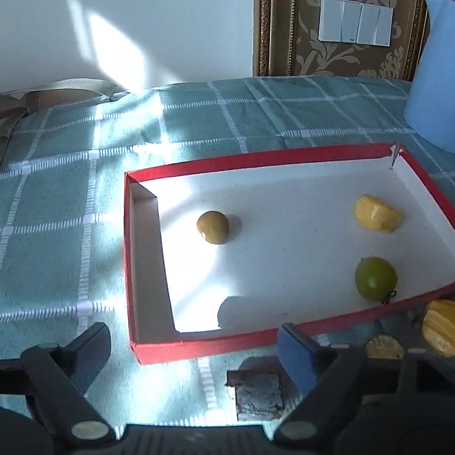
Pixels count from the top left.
> Suppose the brown round fruit seen at x=212, y=227 is centered in the frame; which way should the camera turn to center the small green tomato seen at x=375, y=276 instead, left or right?
right
> From the camera's view, to catch the brown round fruit seen at x=212, y=227 before it topples sideways into the small green tomato seen at x=375, y=276, put the support on its right or left side?
right
